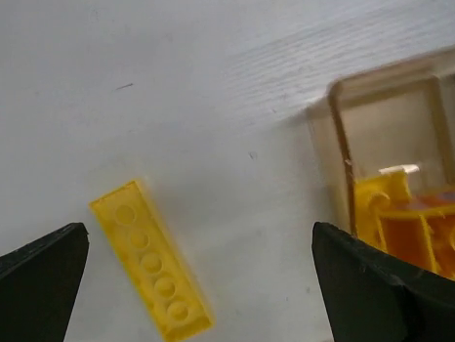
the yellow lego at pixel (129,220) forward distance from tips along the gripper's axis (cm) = 4.3
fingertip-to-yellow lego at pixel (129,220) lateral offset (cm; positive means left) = 4.1
